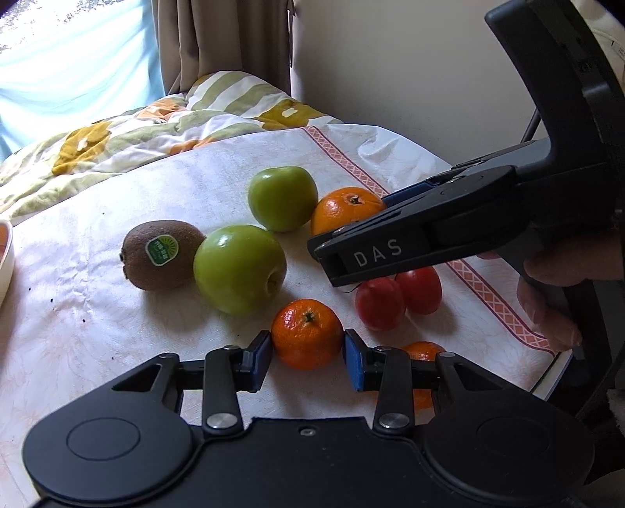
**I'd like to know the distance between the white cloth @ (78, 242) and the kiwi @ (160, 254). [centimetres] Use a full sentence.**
In the real scene, the white cloth @ (78, 242) and the kiwi @ (160, 254) are separated by 14.0 cm, point to point.

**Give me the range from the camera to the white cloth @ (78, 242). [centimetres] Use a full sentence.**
The depth of the white cloth @ (78, 242) is 21.7 cm.

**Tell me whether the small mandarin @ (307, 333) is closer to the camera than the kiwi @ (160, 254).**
Yes.

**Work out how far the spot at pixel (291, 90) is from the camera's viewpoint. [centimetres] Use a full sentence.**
The spot at pixel (291, 90) lies at roughly 127.2 cm from the camera.

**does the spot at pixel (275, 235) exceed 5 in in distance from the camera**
Yes.

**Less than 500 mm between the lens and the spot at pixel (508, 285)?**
Yes.

